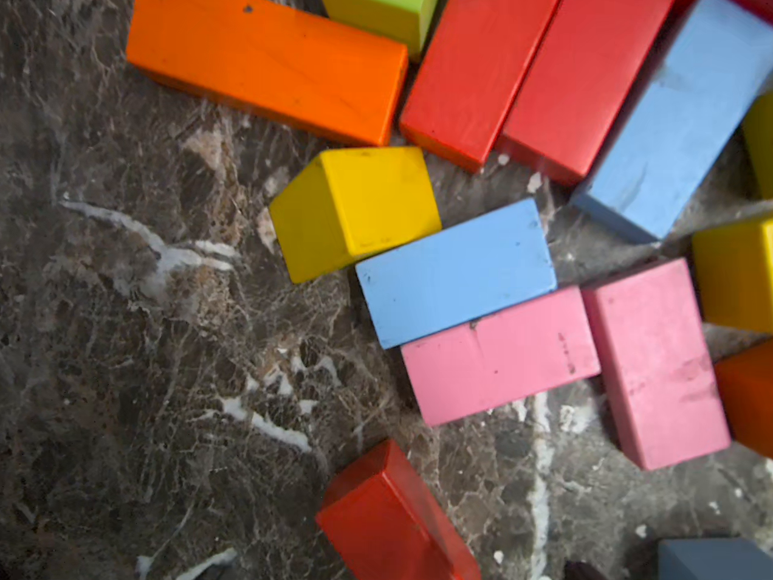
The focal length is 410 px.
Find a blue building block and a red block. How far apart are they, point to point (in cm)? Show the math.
Blue building block: at (723, 49), depth ≈ 11.6 cm
Red block: at (488, 34), depth ≈ 12.1 cm
Gap across the image ≈ 6.6 cm
Depth gap = 12.1 - 11.6 = 0.5 cm
Straight-line distance = sqrt(gap across the image^2 + depth gap^2) = sqrt(6.6^2 + 0.5^2) = 6.6 cm
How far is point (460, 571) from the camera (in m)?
0.134
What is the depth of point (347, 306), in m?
0.151
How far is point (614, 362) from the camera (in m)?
0.131
